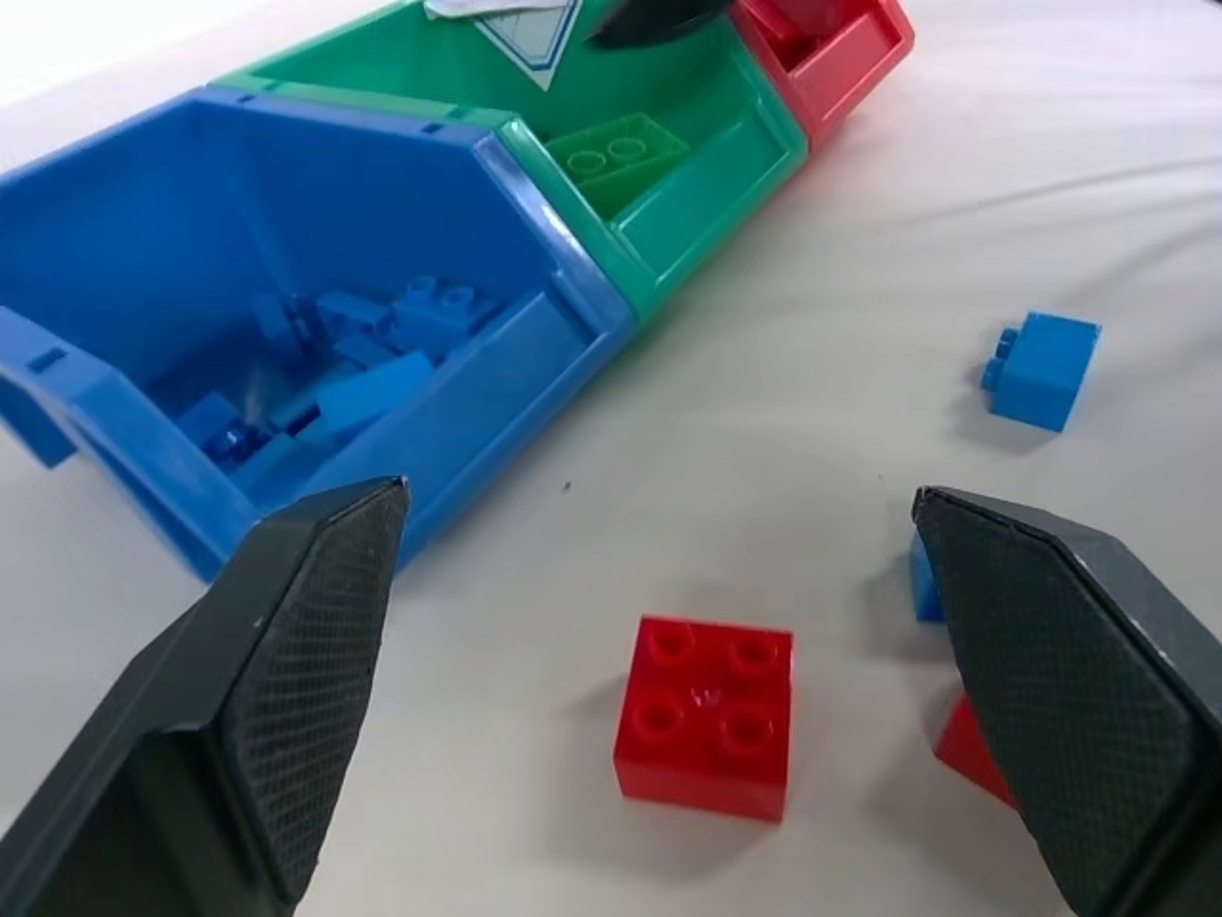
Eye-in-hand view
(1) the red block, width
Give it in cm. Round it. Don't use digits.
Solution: Three centimetres
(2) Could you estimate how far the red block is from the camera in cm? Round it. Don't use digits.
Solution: Fourteen centimetres
